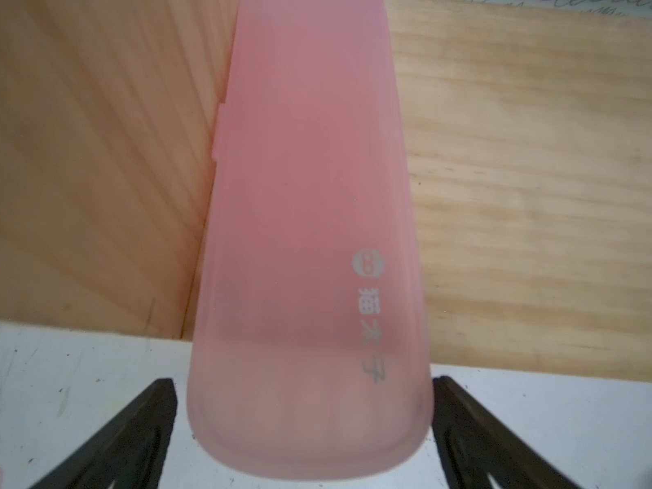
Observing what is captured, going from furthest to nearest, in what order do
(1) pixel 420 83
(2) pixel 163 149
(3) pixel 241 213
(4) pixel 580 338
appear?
(1) pixel 420 83
(4) pixel 580 338
(3) pixel 241 213
(2) pixel 163 149

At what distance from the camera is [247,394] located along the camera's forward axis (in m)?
0.079

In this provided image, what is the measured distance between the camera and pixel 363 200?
101 mm

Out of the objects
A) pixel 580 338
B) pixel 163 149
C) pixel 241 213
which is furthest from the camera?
pixel 580 338

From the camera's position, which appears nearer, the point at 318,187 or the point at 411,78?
the point at 318,187

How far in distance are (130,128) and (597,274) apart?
0.571ft

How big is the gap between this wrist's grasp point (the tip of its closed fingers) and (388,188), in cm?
7.5

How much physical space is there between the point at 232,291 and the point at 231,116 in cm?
6.7

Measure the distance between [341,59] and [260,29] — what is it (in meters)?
0.041

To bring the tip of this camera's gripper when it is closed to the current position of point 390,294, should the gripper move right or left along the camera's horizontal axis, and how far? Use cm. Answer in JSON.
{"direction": "right", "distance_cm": 2.9}

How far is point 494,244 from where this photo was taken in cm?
12.4

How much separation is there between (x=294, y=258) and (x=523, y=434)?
168 mm

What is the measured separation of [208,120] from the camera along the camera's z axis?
10.3 centimetres

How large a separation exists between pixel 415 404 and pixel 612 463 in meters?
0.167

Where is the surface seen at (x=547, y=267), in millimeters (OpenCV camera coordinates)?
(91, 9, 123)

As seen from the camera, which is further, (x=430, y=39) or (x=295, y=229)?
(x=430, y=39)

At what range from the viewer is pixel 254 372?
0.080 meters

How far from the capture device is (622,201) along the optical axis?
0.139 metres

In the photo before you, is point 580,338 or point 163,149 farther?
point 580,338

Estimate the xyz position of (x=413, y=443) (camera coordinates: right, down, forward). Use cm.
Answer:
(2.5, 5.4, 8.3)

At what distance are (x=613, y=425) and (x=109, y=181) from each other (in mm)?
261

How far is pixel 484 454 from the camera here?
3.02 inches

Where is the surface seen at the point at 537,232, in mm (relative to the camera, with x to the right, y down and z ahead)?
(91, -5, 128)

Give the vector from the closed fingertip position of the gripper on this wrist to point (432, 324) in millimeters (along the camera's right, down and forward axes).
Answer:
(49, -20, 14)

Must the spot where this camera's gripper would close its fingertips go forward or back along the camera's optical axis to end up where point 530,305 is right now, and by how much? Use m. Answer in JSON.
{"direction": "forward", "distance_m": 0.021}

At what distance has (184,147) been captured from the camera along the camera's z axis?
0.278 ft

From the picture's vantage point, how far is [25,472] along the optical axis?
0.414 feet
